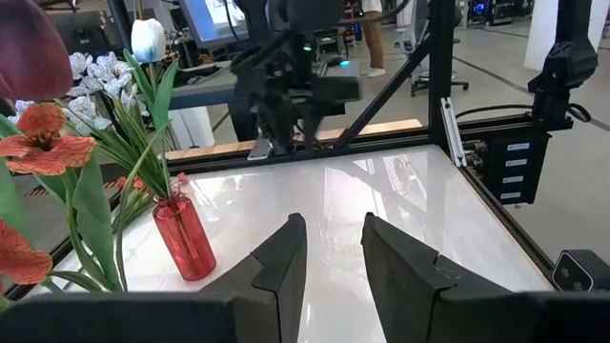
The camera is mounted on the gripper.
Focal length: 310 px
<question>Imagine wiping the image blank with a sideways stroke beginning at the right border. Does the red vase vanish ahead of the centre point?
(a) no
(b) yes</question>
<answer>(a)</answer>
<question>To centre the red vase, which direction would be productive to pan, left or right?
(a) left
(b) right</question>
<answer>(a)</answer>
